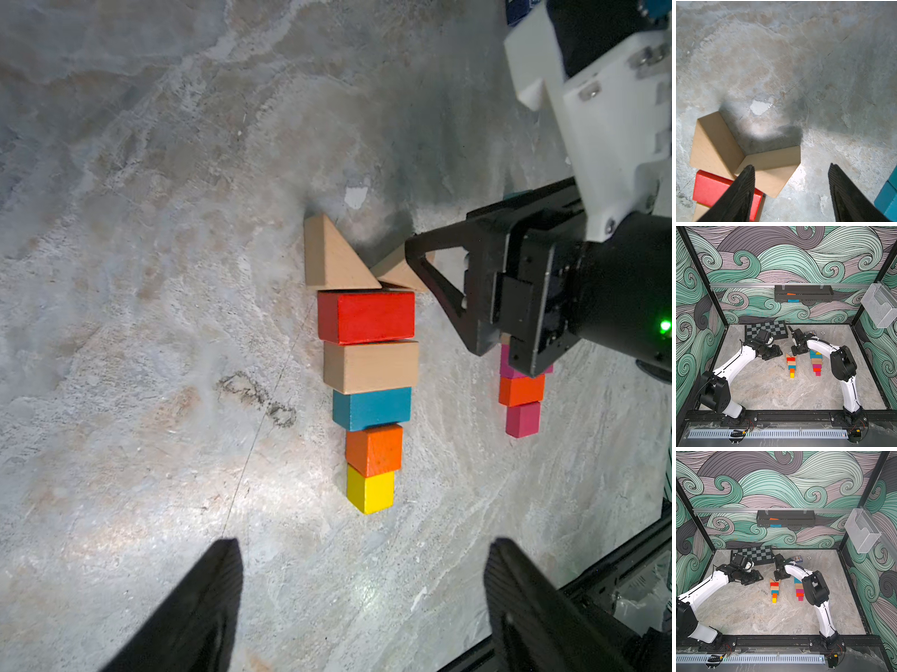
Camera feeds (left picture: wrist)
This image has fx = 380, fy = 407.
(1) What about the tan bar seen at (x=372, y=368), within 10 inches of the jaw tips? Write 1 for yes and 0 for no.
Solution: 1
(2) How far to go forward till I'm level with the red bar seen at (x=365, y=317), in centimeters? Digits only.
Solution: 15.6
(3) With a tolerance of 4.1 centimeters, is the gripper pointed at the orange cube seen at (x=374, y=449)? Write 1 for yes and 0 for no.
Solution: 0
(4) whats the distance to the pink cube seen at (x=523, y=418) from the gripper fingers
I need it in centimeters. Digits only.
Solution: 29.8
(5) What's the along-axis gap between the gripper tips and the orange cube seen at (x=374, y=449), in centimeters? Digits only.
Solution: 13.3
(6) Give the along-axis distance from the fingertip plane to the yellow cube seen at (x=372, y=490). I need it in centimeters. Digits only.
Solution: 12.6
